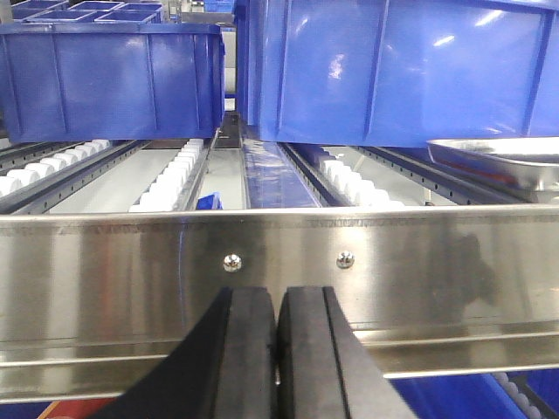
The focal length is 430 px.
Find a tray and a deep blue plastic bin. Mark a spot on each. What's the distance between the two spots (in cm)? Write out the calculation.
Tray: at (527, 154), depth ≈ 48.2 cm
Deep blue plastic bin: at (96, 80), depth ≈ 64.2 cm
Offset across the image ≈ 55.7 cm
Depth offset = 64.2 - 48.2 = 16.0 cm
Total distance = √(offset across the image² + depth offset²) = √(55.7² + 16.0²) = 58.0 cm
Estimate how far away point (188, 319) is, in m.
0.21
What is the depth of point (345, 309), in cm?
22.5
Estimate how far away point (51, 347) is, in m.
0.21
